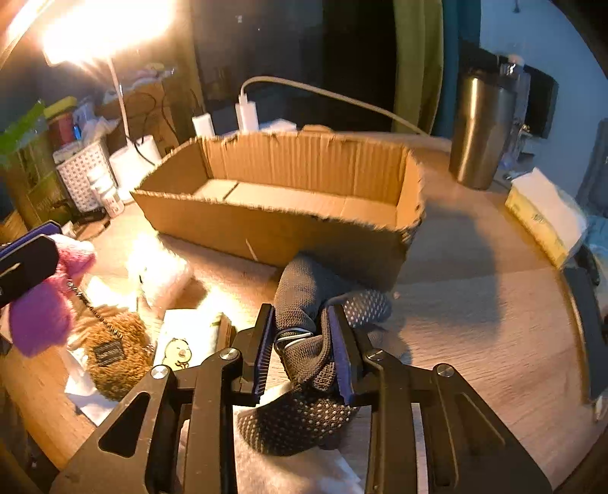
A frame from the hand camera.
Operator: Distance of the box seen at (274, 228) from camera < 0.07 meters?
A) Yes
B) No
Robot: B
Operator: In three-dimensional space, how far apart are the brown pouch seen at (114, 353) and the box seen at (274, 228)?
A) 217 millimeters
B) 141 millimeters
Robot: B
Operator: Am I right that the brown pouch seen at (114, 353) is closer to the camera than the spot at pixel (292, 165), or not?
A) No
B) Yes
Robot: B
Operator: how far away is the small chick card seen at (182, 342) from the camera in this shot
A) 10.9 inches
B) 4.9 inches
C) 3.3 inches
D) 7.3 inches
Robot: B
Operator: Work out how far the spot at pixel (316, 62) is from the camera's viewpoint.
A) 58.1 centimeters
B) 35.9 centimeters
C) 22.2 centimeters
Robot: A
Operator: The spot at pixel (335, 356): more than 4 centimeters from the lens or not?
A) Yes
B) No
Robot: A
